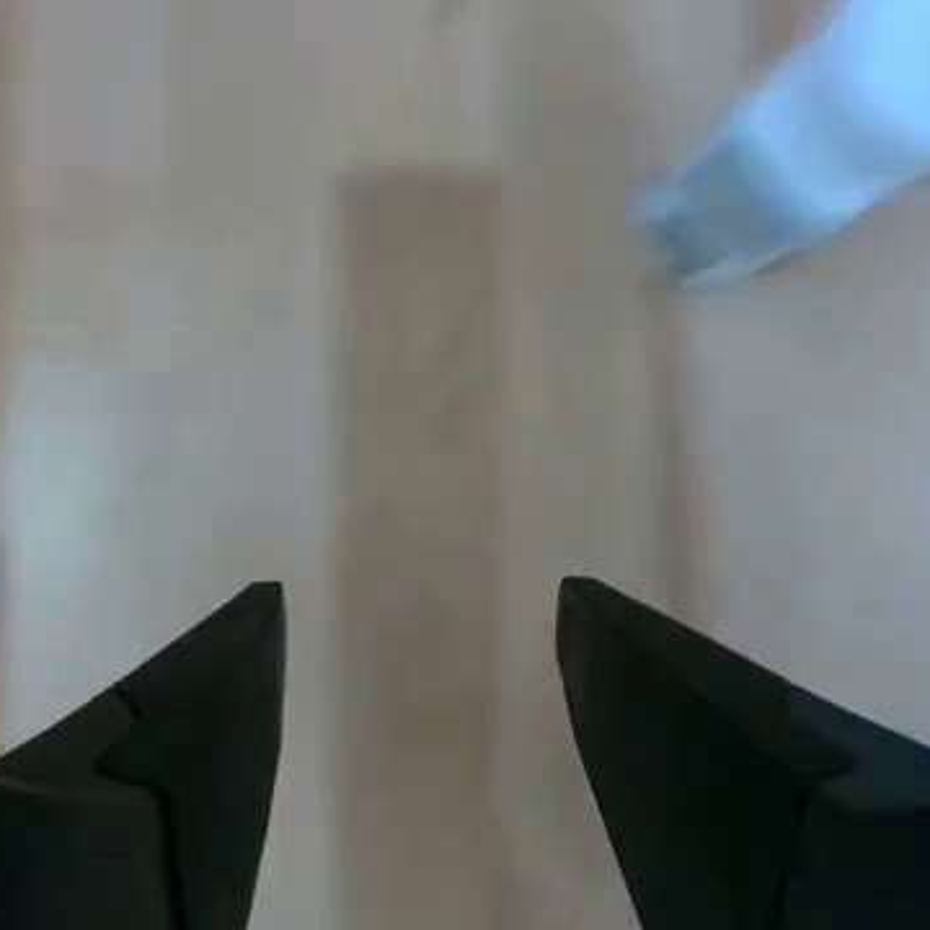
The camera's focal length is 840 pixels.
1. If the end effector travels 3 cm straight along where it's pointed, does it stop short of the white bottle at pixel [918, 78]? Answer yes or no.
yes
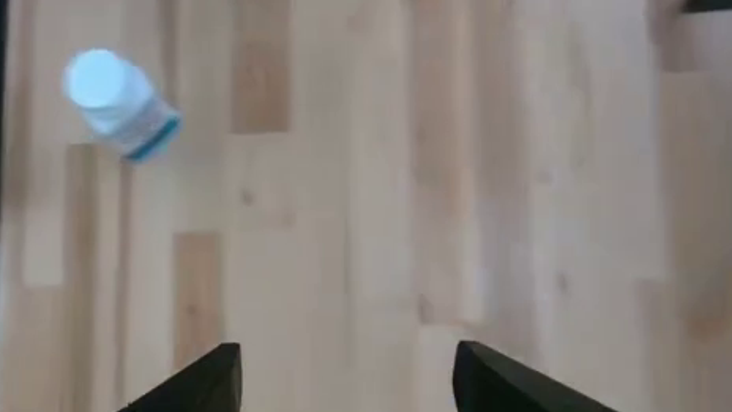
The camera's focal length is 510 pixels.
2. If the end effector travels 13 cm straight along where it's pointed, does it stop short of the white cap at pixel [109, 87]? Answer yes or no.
yes
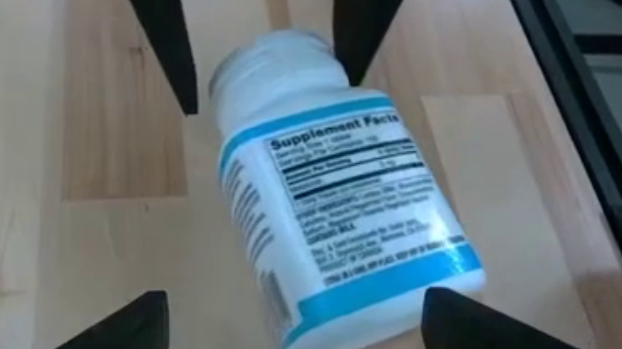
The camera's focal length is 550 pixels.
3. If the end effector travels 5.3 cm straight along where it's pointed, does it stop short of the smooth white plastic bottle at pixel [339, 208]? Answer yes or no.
no
